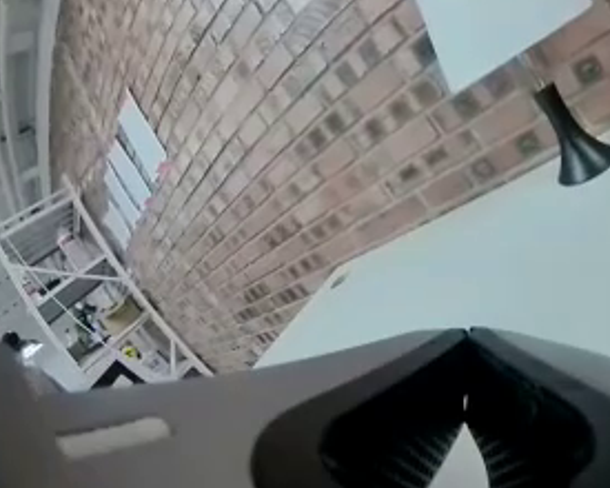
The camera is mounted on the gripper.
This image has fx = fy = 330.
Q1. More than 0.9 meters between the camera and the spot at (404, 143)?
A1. No.

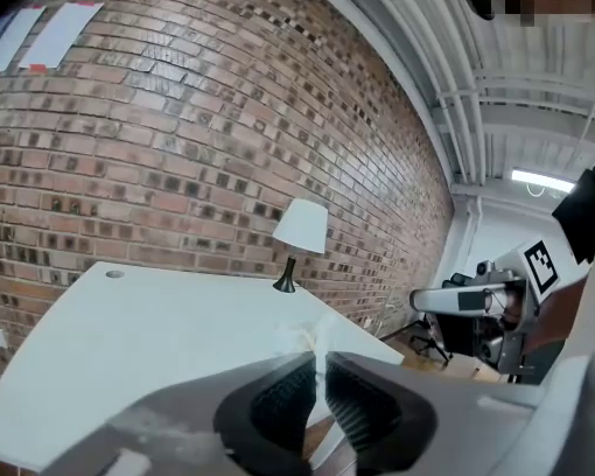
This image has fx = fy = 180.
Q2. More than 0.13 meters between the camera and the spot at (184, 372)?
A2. Yes.

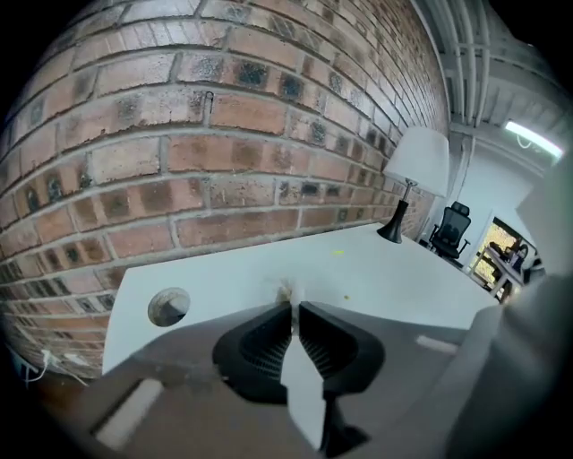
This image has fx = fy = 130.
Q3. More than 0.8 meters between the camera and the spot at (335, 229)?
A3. No.

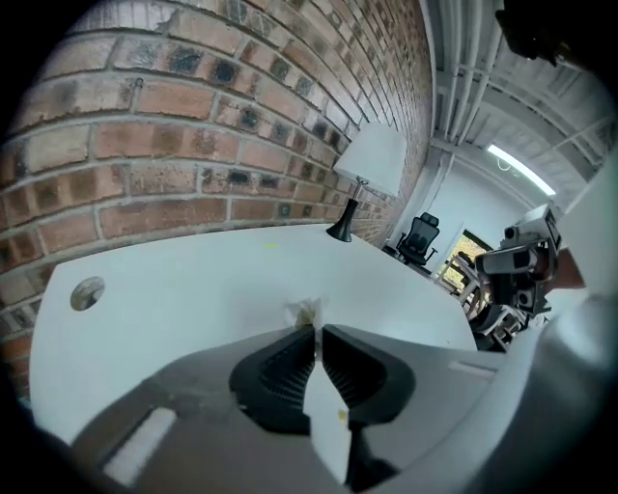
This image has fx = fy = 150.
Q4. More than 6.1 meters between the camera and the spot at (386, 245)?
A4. No.

